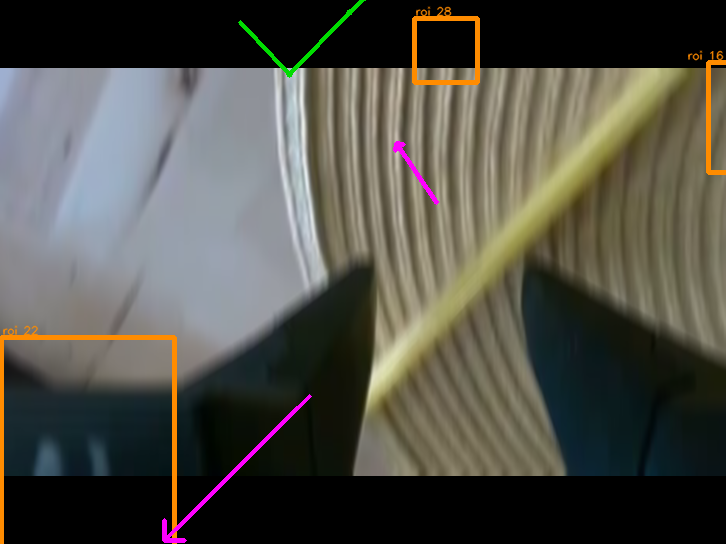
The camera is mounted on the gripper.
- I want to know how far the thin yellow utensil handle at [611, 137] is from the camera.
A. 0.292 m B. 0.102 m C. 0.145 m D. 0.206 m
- B
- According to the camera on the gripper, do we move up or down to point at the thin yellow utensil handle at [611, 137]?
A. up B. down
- A
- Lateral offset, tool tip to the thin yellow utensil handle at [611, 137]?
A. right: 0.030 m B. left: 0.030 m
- A
